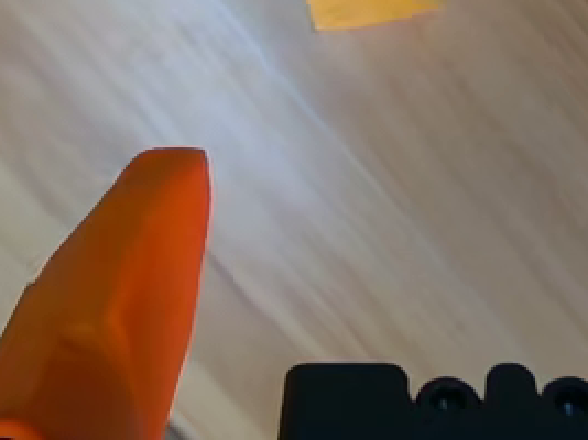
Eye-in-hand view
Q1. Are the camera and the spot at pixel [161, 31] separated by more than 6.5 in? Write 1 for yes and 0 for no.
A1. 1

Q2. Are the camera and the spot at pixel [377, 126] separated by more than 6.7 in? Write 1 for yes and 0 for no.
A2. 1

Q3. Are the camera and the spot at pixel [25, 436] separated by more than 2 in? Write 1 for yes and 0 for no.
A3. 1

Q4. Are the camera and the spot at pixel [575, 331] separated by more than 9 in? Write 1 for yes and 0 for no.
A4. 1

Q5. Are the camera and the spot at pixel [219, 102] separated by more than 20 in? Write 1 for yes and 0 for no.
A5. 0

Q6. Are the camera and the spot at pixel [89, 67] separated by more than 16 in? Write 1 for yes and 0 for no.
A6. 0

